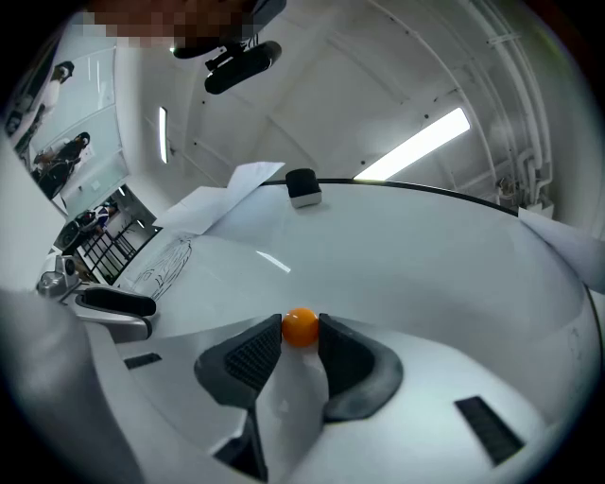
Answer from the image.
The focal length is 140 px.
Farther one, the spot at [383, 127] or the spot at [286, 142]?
spot at [286, 142]
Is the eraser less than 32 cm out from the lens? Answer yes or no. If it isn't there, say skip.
Yes.
